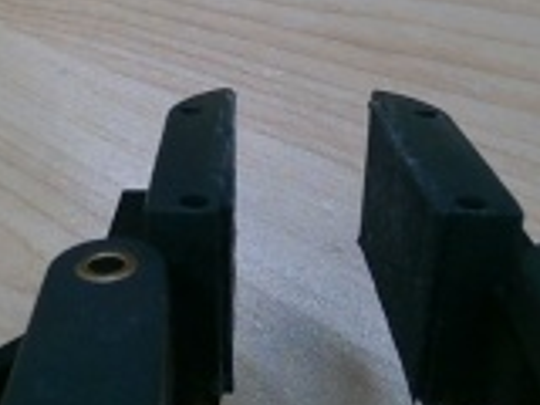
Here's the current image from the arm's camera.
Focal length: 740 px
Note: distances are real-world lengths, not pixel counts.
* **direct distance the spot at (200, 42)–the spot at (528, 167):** 8 centimeters.
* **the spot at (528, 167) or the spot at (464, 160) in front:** The spot at (464, 160).
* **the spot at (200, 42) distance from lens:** 17 centimeters.
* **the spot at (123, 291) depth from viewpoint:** 7 centimeters.
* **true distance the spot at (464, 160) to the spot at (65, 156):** 9 centimeters.
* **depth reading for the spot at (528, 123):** 16 centimeters.
